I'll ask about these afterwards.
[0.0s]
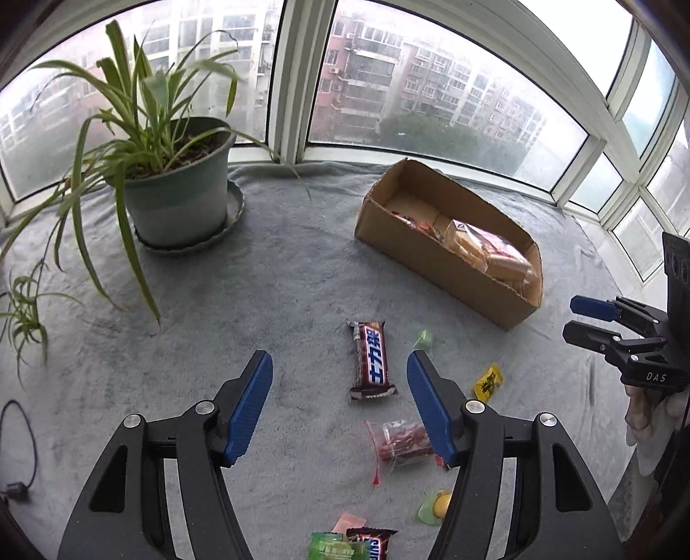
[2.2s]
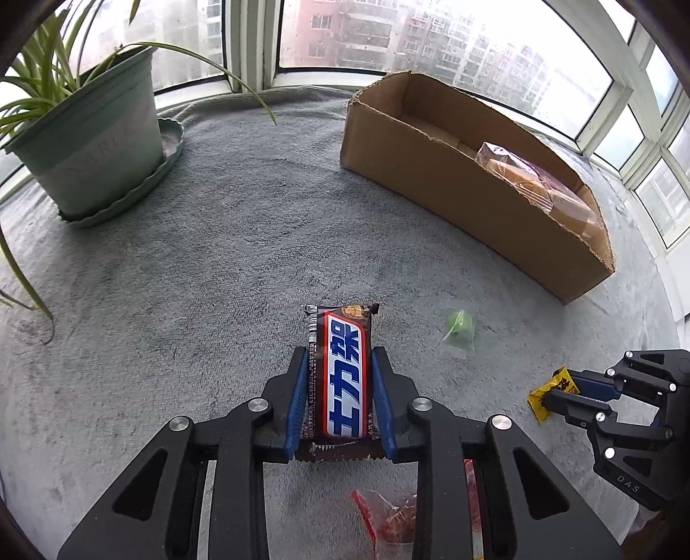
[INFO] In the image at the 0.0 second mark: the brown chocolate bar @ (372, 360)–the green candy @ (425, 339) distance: 6.8 centimeters
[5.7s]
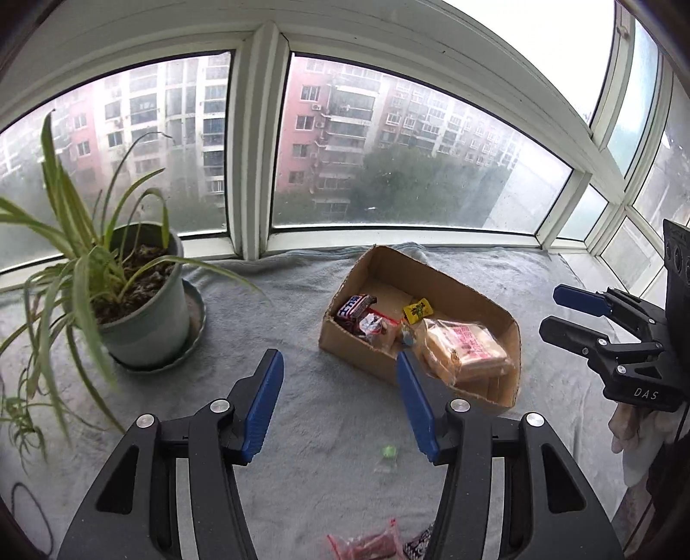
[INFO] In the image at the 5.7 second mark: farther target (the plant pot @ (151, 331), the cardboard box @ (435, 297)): the cardboard box
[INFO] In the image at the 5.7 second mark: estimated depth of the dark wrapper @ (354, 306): 31.9 centimeters
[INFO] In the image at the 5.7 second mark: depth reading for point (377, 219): 48.3 centimeters
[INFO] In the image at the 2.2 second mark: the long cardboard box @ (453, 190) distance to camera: 16.7 centimeters
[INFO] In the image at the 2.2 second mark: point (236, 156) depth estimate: 19.9 centimeters
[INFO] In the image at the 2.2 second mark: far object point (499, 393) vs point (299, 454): point (499, 393)
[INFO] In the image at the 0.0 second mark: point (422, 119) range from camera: 41.6 centimeters
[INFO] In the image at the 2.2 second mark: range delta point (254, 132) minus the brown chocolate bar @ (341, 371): 11.3 centimeters
